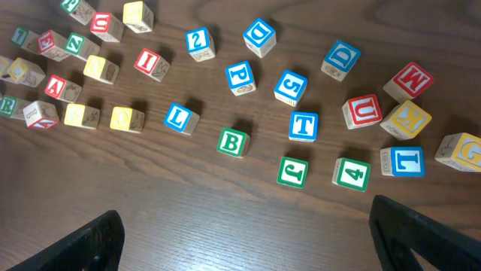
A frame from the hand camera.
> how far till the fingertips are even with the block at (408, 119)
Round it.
7 inches
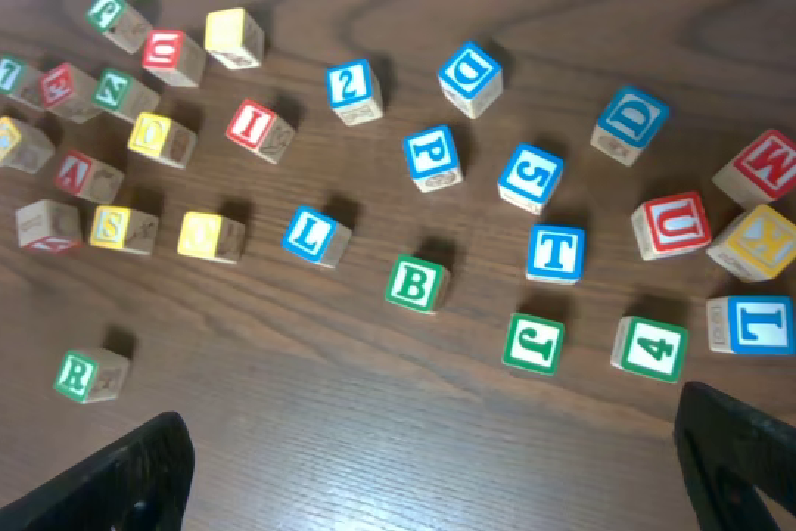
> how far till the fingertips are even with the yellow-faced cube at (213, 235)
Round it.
9 inches
